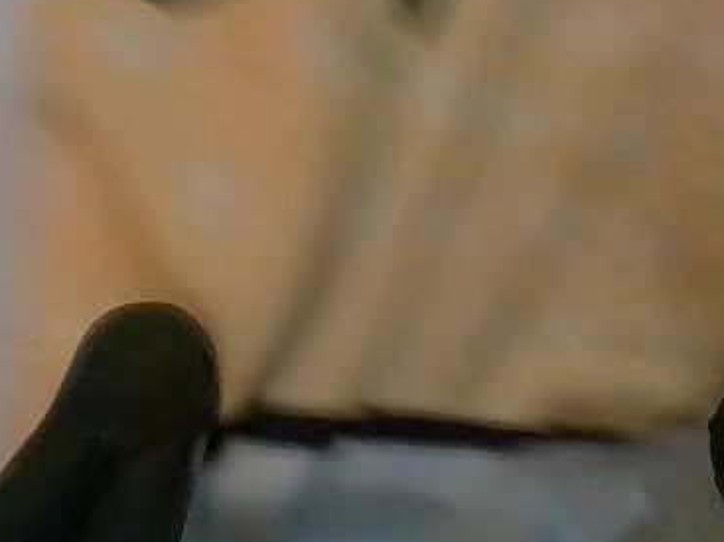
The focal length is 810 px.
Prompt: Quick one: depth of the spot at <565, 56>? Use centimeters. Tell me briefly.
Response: The distance from the camera to the spot at <565, 56> is 15.4 centimeters.

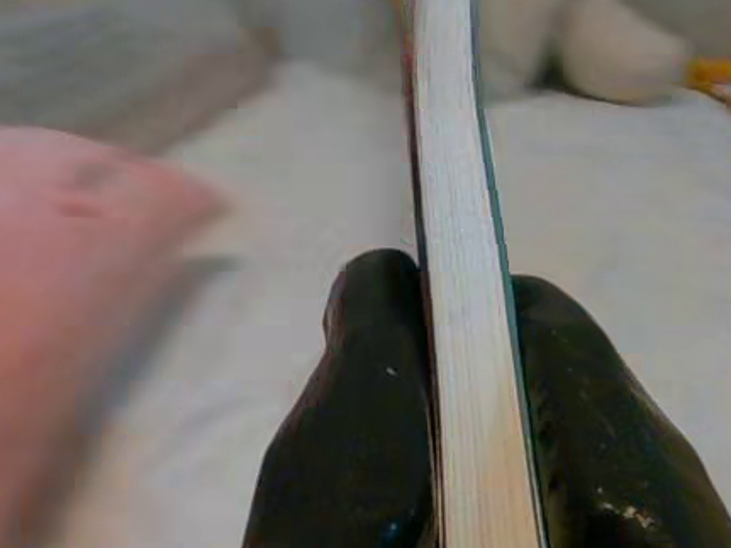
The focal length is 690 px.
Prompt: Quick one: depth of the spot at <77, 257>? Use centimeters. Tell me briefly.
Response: The distance from the camera to the spot at <77, 257> is 36.2 centimeters.

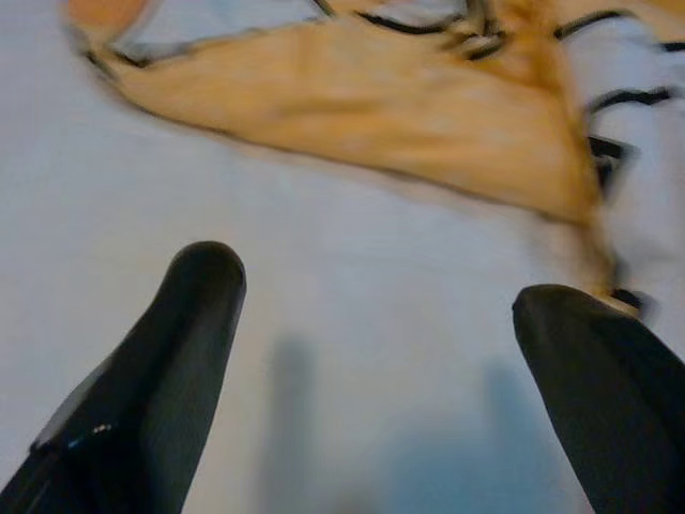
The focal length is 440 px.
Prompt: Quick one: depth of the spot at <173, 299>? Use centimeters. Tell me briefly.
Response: The distance from the camera to the spot at <173, 299> is 7.7 centimeters.

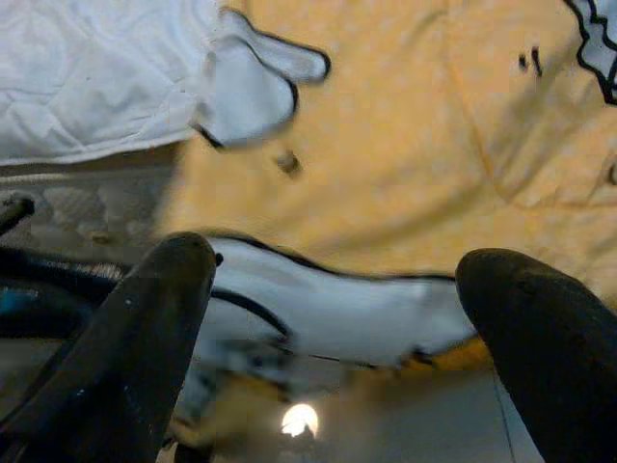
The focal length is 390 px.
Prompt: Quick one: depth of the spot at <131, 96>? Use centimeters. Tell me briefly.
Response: The distance from the camera to the spot at <131, 96> is 40.1 centimeters.

